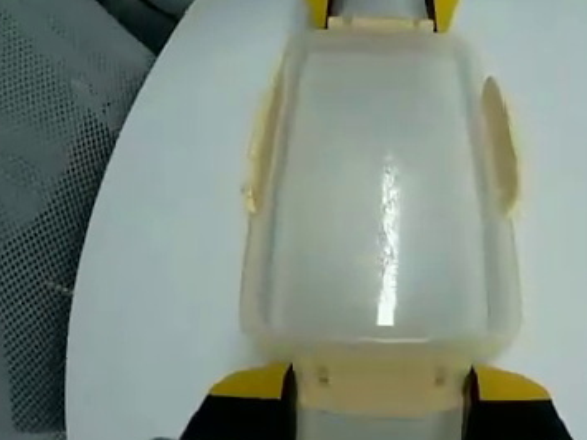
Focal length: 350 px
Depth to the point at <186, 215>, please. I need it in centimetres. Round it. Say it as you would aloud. seventeen centimetres
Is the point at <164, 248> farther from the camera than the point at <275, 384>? yes
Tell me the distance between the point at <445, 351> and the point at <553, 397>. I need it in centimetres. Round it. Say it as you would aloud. six centimetres
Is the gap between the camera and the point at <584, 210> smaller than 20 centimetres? yes
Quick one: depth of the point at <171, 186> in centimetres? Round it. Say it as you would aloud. eighteen centimetres
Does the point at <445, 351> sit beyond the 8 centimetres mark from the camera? yes
